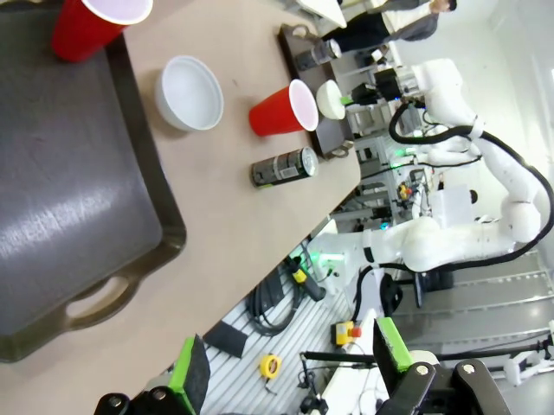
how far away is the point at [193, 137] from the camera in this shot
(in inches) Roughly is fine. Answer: Depth: 18 inches.
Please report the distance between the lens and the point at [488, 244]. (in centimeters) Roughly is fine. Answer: I'd estimate 76 centimeters.
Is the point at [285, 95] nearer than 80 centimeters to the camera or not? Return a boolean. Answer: True
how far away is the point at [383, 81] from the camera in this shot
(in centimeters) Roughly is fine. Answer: About 78 centimeters from the camera.
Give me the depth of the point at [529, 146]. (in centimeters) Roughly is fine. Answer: About 297 centimeters.
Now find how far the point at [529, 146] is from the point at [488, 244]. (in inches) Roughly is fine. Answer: ~138 inches
